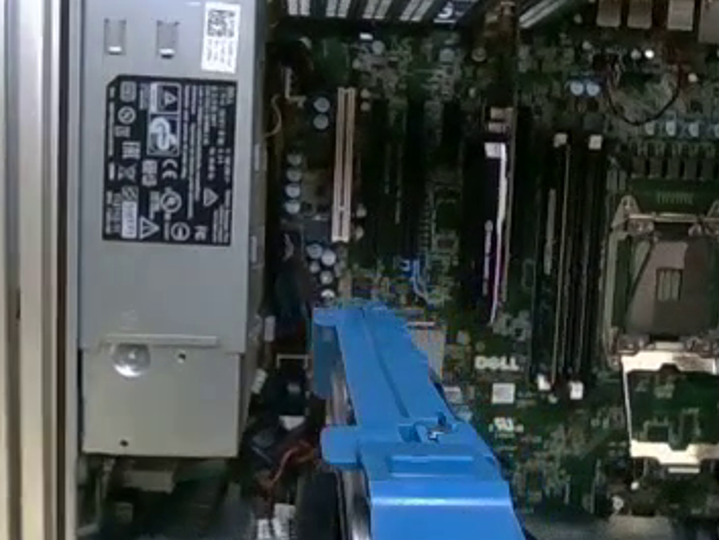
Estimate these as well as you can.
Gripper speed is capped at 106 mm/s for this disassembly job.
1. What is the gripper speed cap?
The gripper speed cap is 106 mm/s.
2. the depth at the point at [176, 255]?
12.5 inches
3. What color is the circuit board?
The circuit board is green.
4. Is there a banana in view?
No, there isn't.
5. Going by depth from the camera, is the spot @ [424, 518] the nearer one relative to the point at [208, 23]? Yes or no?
yes
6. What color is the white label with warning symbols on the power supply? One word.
Black
